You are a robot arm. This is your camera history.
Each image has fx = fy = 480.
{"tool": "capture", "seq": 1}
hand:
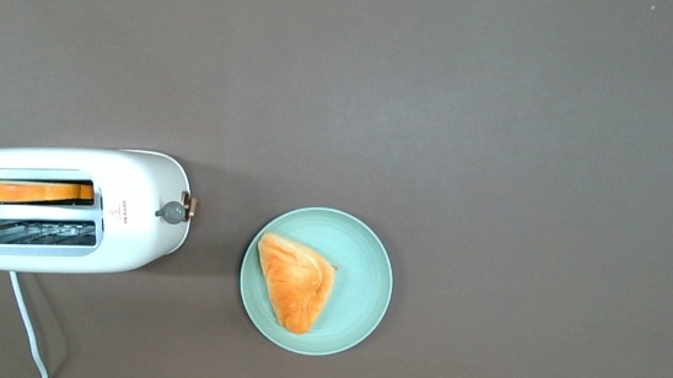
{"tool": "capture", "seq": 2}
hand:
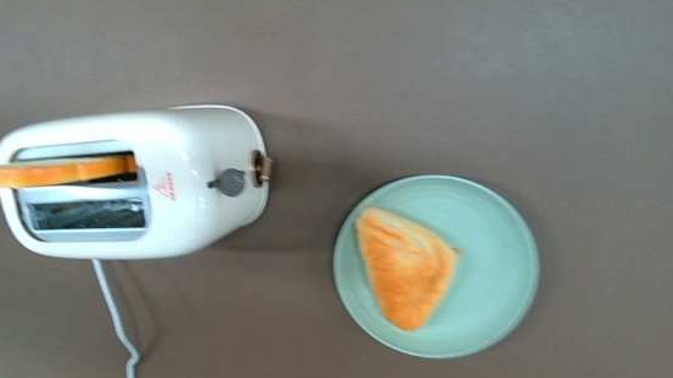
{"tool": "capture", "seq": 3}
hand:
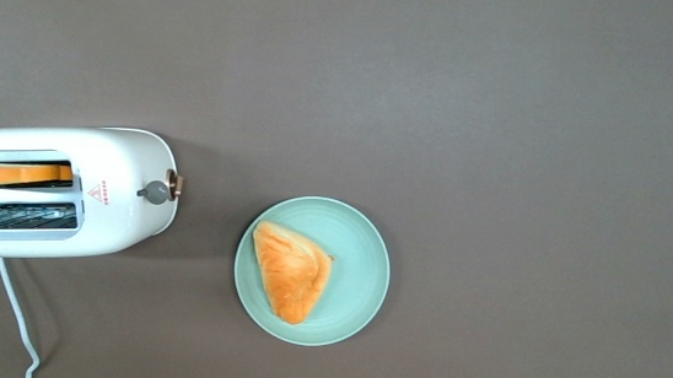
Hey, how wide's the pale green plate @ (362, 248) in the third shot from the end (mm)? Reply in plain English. Close to 204 millimetres.
